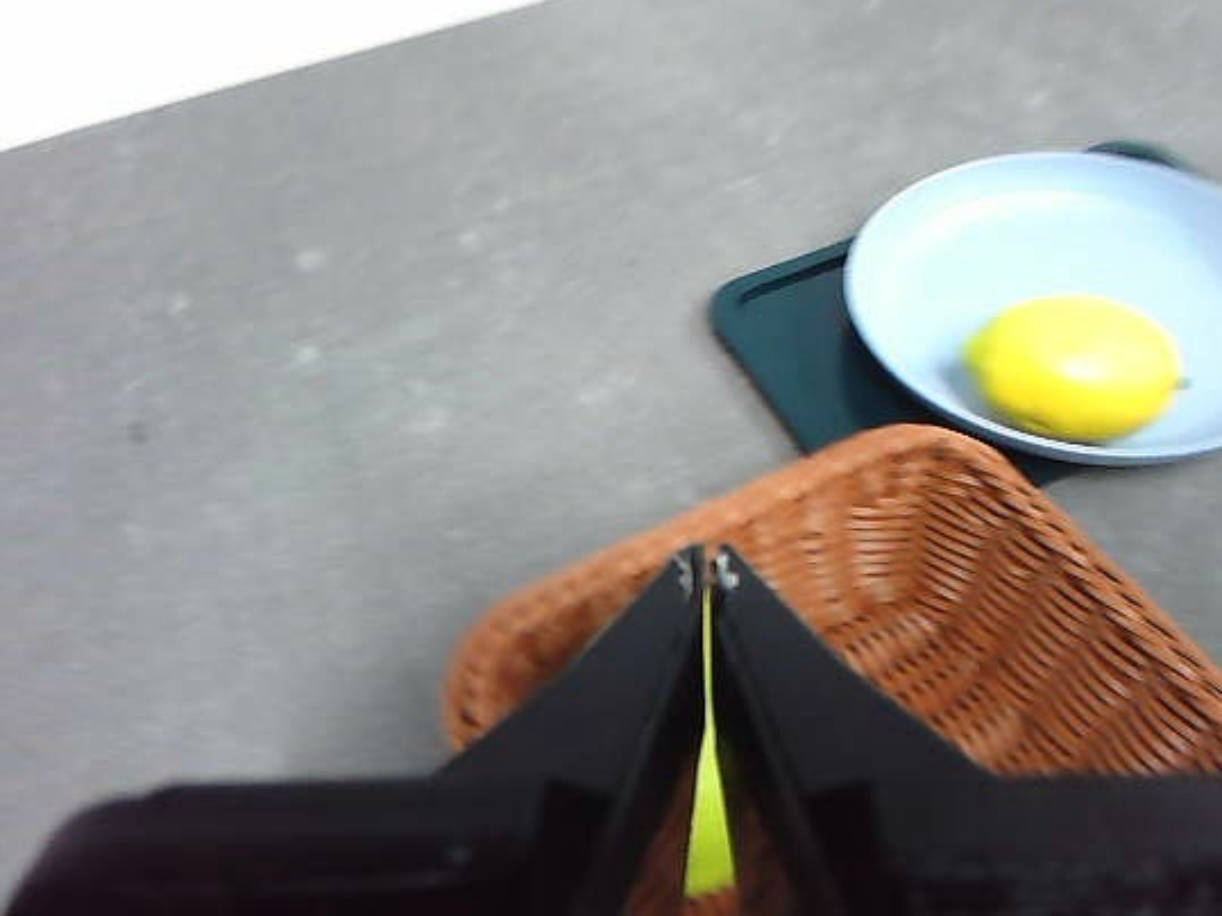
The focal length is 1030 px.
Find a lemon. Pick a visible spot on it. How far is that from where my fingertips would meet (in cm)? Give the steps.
Where the fingertips would meet: pixel (715, 621), depth ≈ 12.3 cm
Lemon: pixel (1084, 370), depth ≈ 38.9 cm
Ahead = object depth - fingertip depth = 38.9 - 12.3 = 26.6 cm
Right of the fingertips ≈ 14.1 cm
Down from the fingertips ≈ -3.1 cm
Straight-line distance = √(ahead² + right² + down²) = √(26.6² + 14.1² + (-3.1)²) = 30.3 cm
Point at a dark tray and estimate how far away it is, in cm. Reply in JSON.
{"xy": [783, 320], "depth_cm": 49.4}
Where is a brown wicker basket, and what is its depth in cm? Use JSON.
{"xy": [953, 586], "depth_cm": 36.1}
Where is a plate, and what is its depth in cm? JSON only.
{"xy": [994, 234], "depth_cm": 52.8}
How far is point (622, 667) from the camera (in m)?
0.097
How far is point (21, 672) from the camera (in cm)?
38.3
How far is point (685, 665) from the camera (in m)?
0.108
